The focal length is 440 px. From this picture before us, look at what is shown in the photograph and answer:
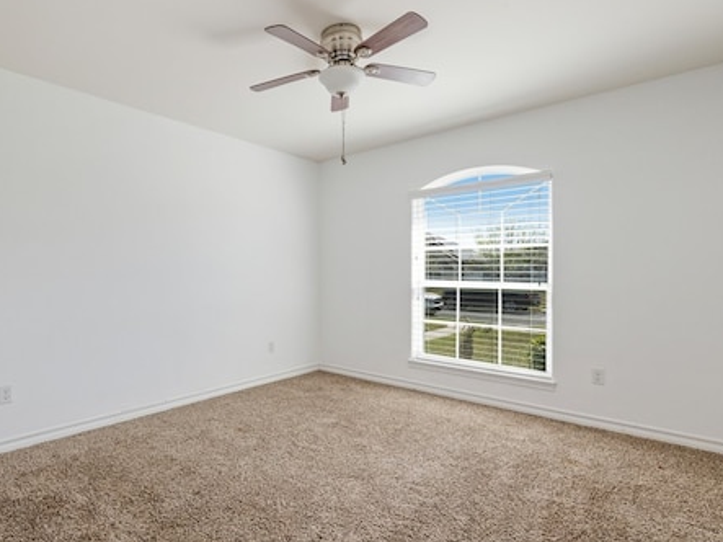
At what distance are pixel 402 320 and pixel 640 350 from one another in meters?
1.96

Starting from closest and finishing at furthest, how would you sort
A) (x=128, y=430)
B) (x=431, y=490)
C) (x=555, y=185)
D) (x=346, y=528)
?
(x=346, y=528) < (x=431, y=490) < (x=128, y=430) < (x=555, y=185)

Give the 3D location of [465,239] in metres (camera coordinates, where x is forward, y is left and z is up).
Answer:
(4.30, -0.94, 0.29)

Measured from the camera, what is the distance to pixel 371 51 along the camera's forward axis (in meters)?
2.39

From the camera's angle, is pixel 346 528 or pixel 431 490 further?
pixel 431 490

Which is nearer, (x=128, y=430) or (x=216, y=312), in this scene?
(x=128, y=430)

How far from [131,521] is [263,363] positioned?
2617 mm

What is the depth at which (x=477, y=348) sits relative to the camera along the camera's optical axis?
4228mm

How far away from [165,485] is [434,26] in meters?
2.92

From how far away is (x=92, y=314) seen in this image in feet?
10.1

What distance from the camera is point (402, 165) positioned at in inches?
183

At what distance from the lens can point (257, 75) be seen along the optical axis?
2944 millimetres

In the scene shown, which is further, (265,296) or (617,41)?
(265,296)

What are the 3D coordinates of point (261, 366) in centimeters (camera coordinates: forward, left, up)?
(452, 106, -101)

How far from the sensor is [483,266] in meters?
4.20

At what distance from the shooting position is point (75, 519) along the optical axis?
1.91 m

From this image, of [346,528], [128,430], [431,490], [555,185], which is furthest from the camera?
[555,185]

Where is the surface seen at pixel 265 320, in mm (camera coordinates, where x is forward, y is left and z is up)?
(4576, 1037, -531)

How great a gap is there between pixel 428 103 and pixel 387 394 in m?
2.59

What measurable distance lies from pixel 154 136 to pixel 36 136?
0.90 metres

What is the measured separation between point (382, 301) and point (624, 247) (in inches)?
84.3

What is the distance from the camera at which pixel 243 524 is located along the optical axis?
6.51ft

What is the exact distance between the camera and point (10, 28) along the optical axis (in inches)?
87.6
